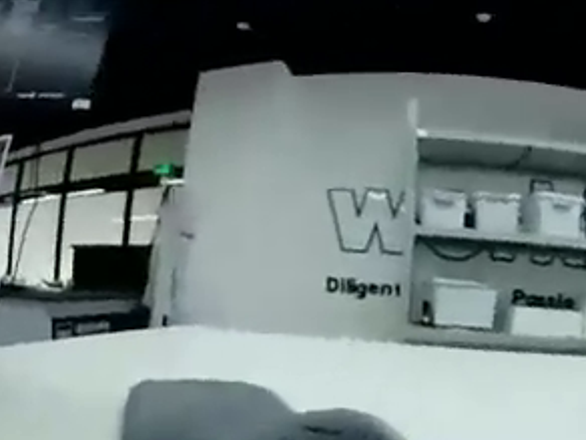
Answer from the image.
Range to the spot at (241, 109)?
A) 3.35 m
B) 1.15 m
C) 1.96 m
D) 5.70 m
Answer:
A
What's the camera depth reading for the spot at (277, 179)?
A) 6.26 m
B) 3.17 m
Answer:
B
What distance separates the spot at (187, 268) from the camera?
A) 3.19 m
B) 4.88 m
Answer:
A
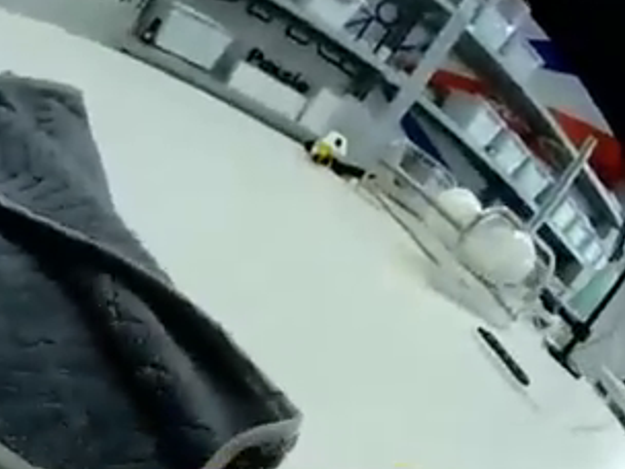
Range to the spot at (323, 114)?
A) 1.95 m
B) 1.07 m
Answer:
B
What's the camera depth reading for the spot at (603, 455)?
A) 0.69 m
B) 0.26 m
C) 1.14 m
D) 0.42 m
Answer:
D
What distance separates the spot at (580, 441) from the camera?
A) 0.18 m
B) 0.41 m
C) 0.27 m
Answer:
B
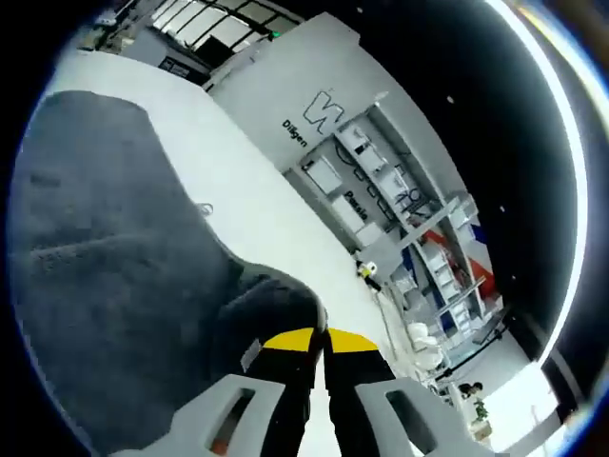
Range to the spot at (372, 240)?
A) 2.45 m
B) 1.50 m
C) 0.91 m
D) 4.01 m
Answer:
A
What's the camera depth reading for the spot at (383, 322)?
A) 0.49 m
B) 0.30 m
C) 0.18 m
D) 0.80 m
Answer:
D
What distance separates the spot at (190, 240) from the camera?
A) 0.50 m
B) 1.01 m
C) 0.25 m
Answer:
C
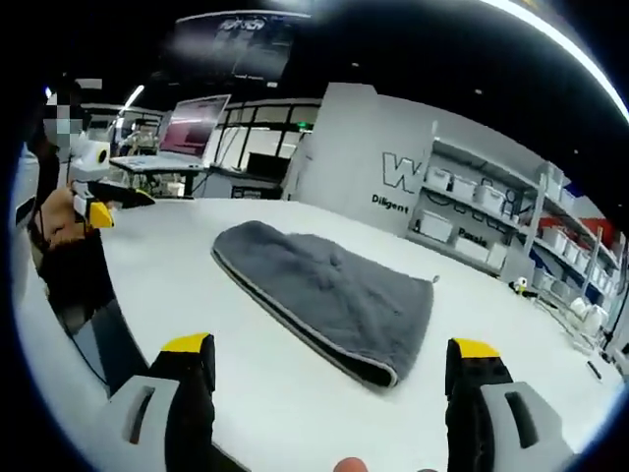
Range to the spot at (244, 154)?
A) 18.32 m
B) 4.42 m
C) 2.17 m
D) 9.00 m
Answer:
B
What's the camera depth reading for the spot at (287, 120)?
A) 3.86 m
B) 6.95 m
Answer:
A
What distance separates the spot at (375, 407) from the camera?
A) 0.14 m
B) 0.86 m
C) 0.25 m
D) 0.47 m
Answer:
A
